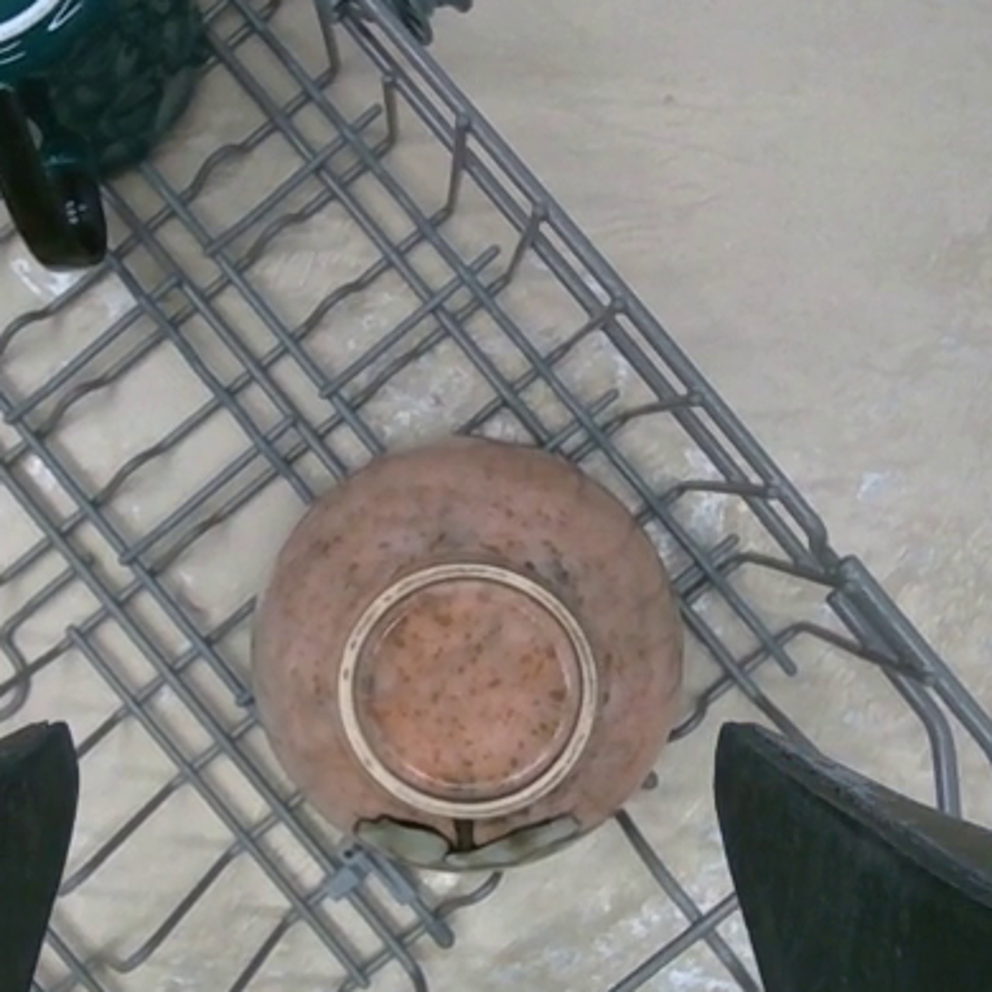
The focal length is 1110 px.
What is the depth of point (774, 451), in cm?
35.4
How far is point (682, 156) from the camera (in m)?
0.354
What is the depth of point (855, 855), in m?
0.100
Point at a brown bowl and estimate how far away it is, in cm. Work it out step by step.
Position in the image: (466, 626)
Endpoints: (291, 773), (645, 537)
Size in pixels = √((645 − 291)² + (773 − 537)²) = 425 px
Physical size ≈ 11.6 cm
Distance from the camera = focal length × physical size ÷ size in pixels = 1110 × 11.6 ÷ 425 = 30.3 cm
